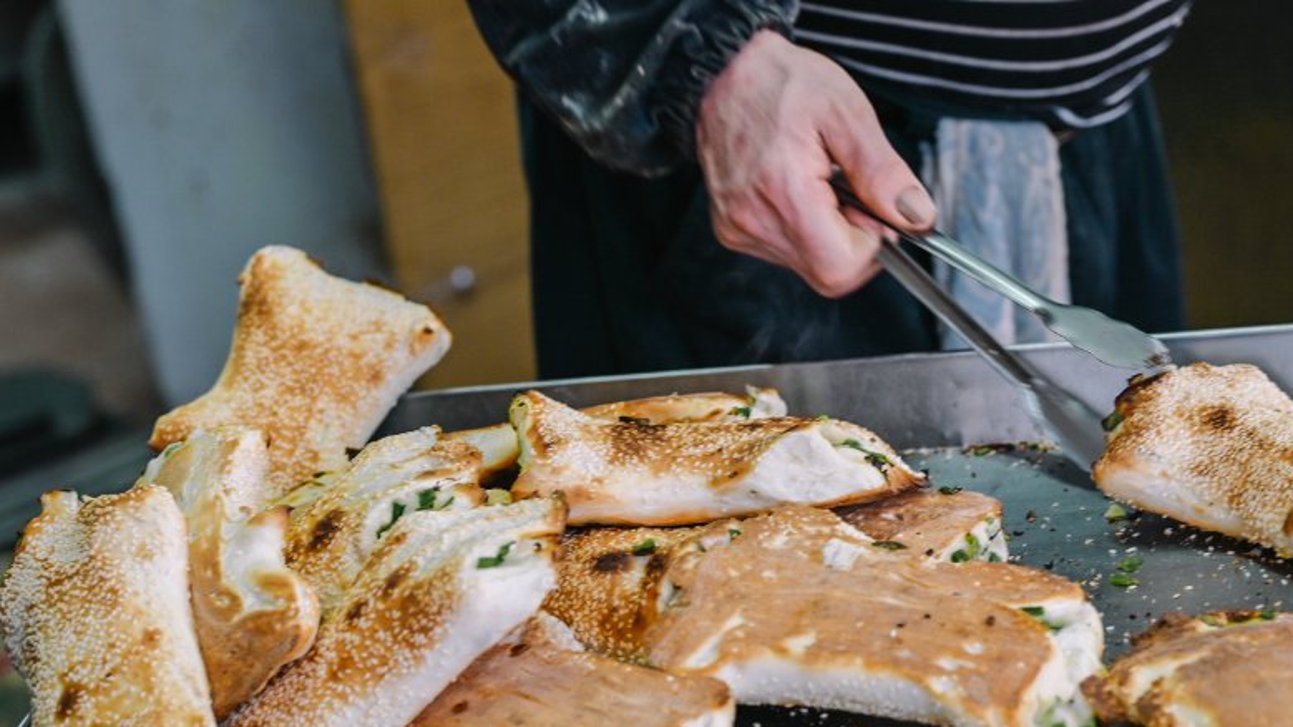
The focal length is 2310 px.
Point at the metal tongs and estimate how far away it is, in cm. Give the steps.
Location: (1054, 317)
Edge pixels: (832, 181), (1101, 424)
Size in pixels = sqrt((1101 - 832)^2 + (424 - 181)^2) = 363 px
Actual size: about 14.0 cm
Depth = focal length * actual size / size in pixels = 2310 * 14.0 / 363 = 89.1 cm
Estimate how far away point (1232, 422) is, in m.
0.860
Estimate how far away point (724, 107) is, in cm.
93.9
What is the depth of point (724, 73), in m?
0.937
